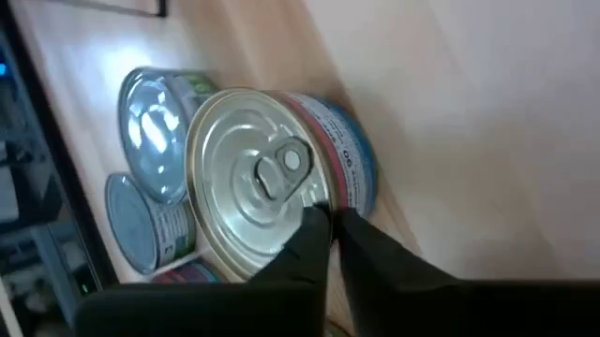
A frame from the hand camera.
(1) Measure the surface at x=144, y=227 to the surface at x=322, y=49, straight line. Give it in cm. Number only.
Solution: 16.6
(2) Along the viewing direction, how far away is the surface at x=320, y=153? Give it in cm. Number only.
Solution: 10.5
(3) Now find how far the surface at x=96, y=282 is from the surface at x=517, y=76. Give it in cm. Number only.
Solution: 46.3
